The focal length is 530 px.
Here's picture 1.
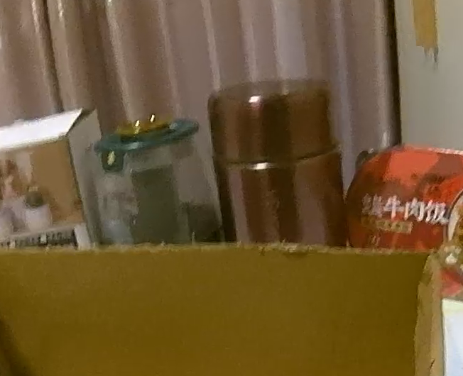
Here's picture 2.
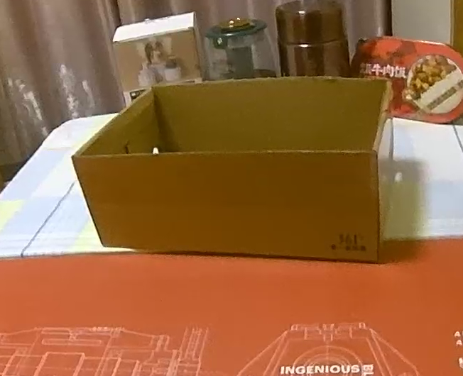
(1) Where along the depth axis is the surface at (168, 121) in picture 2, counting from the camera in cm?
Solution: 76.7 centimetres.
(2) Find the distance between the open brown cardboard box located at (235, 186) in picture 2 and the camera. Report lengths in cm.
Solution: I'd estimate 53.2 centimetres.
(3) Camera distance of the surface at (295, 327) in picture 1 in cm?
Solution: Its depth is about 29.6 centimetres.
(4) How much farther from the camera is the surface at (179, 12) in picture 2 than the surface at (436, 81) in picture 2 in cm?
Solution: It's 92.6 centimetres farther away.
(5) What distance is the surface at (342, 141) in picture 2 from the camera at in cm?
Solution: Approximately 69.9 centimetres.
